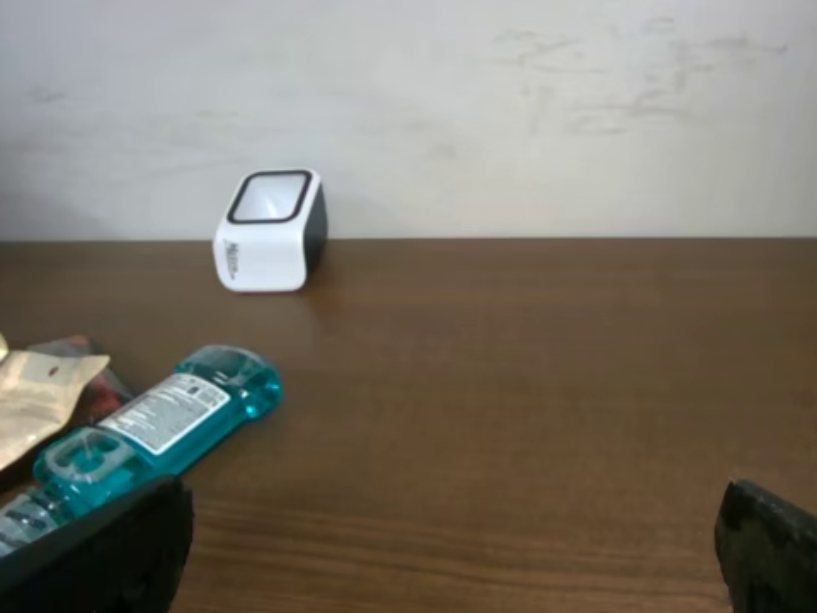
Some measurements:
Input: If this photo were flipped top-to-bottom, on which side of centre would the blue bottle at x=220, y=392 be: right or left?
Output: left
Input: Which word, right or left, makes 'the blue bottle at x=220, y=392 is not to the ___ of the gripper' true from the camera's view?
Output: right
